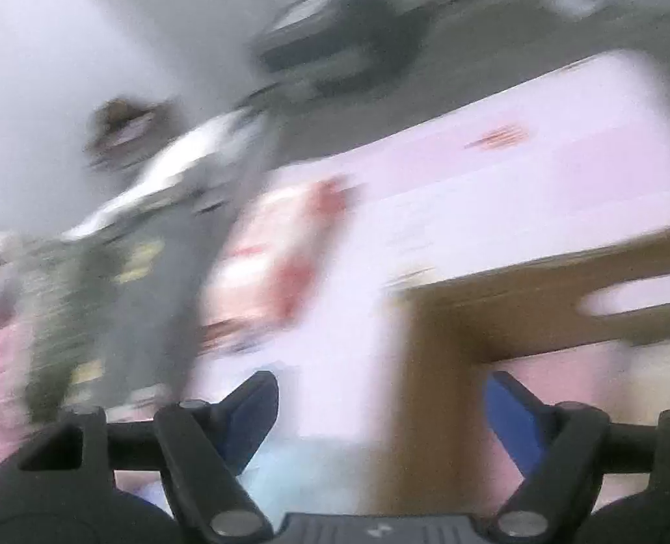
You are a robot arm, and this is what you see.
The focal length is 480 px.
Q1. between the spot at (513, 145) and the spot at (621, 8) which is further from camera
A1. The spot at (621, 8).

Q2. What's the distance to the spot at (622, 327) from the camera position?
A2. ~24.8 cm.

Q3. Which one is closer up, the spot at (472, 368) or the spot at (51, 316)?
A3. The spot at (472, 368).

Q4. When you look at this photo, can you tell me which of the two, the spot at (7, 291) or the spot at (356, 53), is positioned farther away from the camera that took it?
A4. The spot at (356, 53).

